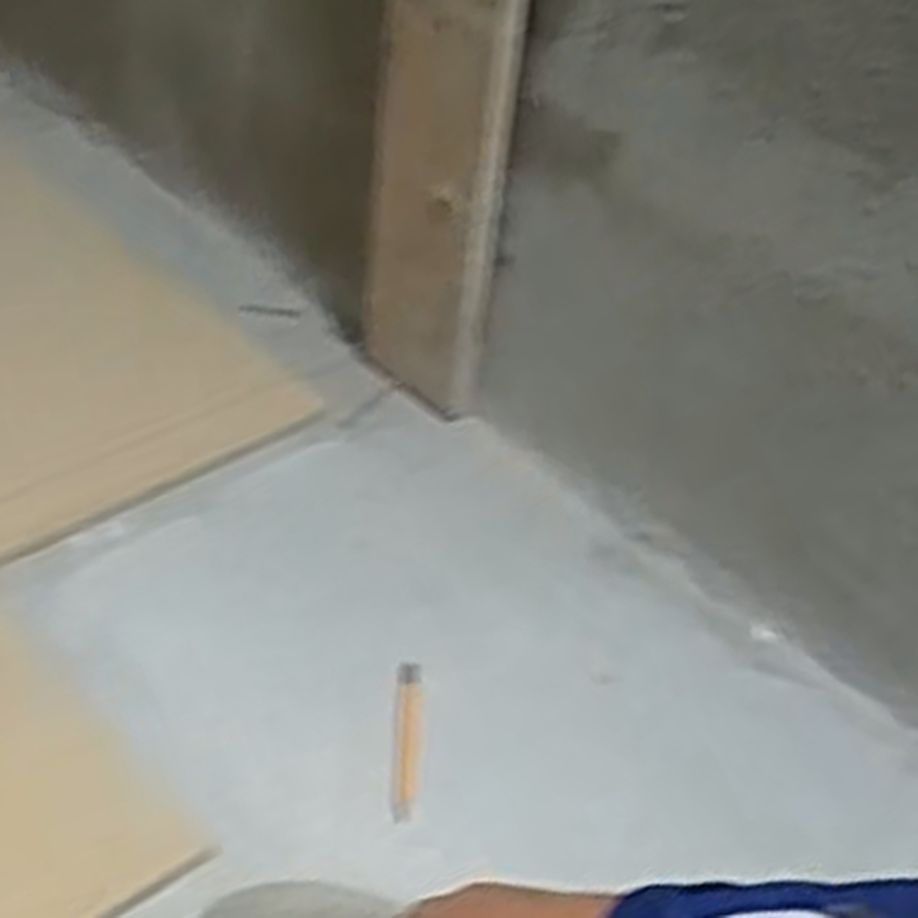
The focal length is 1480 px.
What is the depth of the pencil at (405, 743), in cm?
84.6
